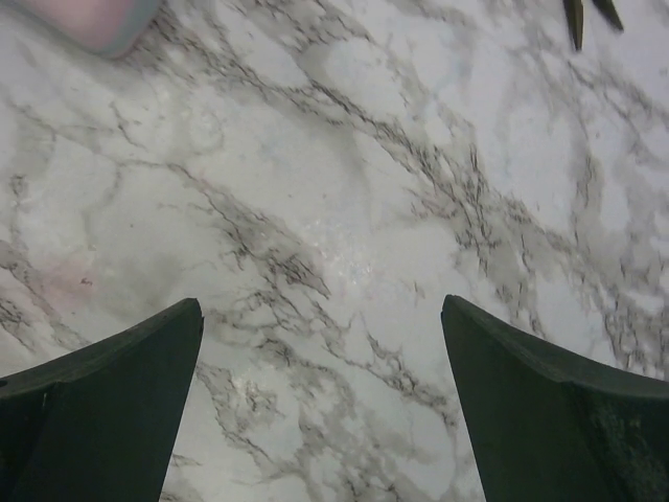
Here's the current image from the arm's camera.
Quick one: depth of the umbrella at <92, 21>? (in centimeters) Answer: ~21 cm
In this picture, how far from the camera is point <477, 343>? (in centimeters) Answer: ~11 cm
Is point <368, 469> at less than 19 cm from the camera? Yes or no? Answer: No
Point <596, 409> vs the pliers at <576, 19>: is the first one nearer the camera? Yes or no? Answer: Yes
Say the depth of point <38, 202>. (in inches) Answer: ~10 in
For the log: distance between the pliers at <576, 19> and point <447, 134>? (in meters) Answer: ~0.14 m
